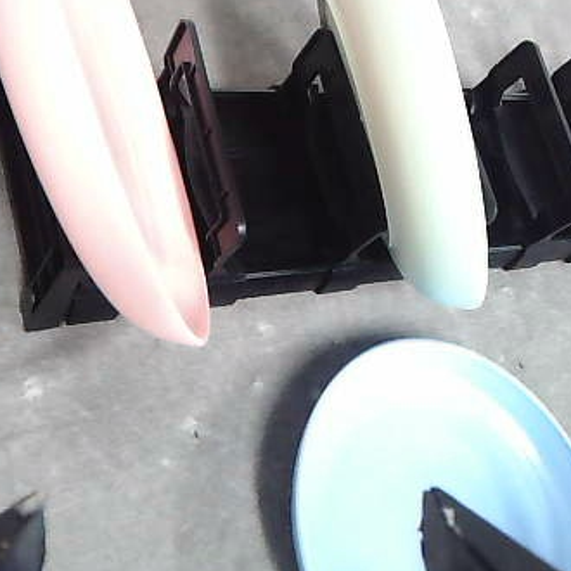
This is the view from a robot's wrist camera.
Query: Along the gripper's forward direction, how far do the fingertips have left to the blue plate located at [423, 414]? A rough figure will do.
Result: 28 centimetres from the fingertips.
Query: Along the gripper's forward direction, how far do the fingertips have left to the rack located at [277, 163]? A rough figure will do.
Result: 33 centimetres from the fingertips.
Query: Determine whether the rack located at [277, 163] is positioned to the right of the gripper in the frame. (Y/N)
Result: Y.
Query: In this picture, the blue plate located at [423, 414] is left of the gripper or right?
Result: Hmm, right.
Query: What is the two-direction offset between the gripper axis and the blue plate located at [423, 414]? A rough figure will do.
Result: Move the gripper 10 centimetres to the right and 12 centimetres down.
